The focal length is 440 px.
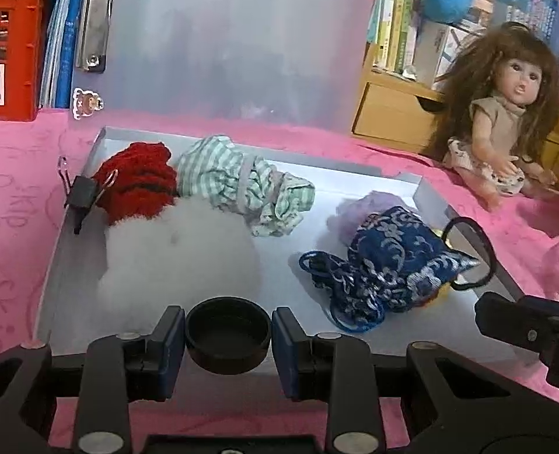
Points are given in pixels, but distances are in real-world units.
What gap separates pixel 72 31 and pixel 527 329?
0.442 meters

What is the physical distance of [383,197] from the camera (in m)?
0.348

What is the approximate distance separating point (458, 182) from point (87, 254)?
18.34 inches

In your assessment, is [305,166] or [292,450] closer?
[292,450]

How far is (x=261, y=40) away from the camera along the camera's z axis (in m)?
0.440

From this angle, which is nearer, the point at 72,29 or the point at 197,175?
the point at 197,175

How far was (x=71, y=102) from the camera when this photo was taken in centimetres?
36.8

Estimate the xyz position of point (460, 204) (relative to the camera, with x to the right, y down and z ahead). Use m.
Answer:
(0.210, -0.024, 0.472)

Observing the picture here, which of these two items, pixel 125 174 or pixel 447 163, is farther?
pixel 447 163

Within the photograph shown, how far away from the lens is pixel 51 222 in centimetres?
25.8

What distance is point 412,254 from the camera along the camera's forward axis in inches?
10.21

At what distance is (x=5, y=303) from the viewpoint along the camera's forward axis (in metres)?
0.192

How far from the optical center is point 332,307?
0.254 m

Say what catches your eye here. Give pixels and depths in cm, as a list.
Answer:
- grey tray (70,247): 22.1 cm
- black cap (229,335): 15.3 cm

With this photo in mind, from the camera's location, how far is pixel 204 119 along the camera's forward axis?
44.9 centimetres

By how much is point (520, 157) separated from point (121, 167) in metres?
0.538

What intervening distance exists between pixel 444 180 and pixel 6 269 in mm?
494

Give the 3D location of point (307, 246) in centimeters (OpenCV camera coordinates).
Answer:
(2.0, 1.4, 31.1)
